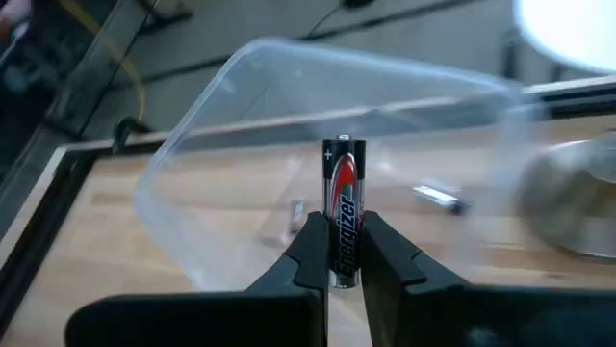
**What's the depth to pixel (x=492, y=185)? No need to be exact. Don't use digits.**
Twenty-nine centimetres.

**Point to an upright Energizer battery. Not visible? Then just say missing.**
(x=346, y=211)

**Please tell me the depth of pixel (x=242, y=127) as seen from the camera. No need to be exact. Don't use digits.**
Forty-five centimetres.

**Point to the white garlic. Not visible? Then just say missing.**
missing

